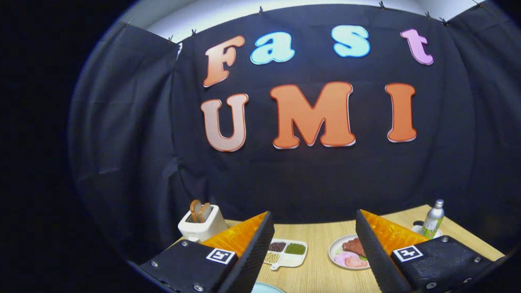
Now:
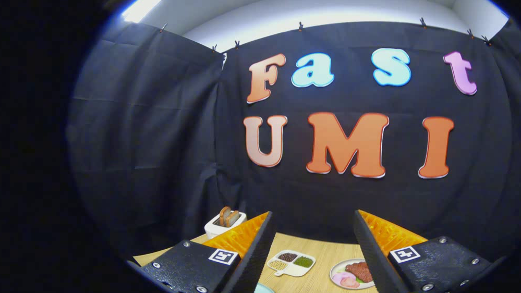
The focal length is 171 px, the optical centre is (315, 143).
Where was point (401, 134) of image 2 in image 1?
[366, 100]
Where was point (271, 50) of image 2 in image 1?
[229, 34]
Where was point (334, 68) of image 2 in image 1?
[294, 44]
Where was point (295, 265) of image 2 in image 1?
[288, 254]
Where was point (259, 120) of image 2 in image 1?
[218, 102]
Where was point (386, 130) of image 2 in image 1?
[351, 97]
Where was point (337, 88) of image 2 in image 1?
[298, 62]
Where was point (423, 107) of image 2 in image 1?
[384, 75]
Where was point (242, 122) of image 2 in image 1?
[200, 108]
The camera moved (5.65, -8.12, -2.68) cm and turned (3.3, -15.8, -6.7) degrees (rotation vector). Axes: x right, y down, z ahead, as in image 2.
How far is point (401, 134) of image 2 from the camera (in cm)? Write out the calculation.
Same point in image 1: (366, 100)
Lens distortion: too large to triangulate
Depth ≈ 58.7 cm
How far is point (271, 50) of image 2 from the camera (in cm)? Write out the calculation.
Same point in image 1: (229, 34)
Lens distortion: too large to triangulate
Depth ≈ 76.3 cm
